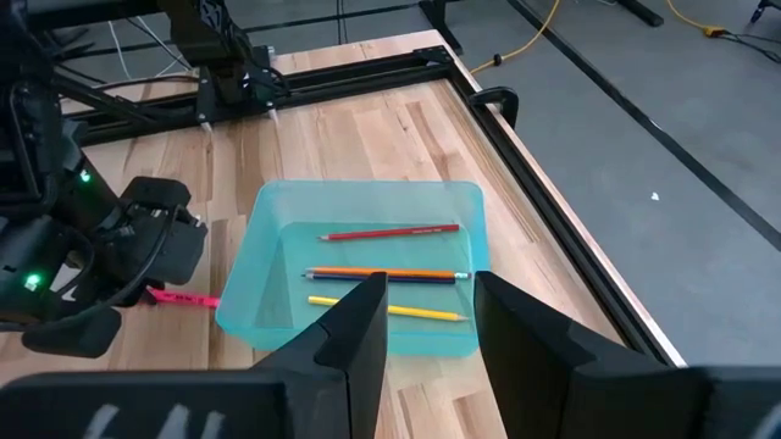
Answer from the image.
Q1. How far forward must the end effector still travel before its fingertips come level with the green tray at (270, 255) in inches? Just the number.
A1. 12.9

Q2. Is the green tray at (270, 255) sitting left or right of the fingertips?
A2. left

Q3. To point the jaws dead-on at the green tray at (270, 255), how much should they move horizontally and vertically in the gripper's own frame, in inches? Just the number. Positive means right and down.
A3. -6.5, 5.8

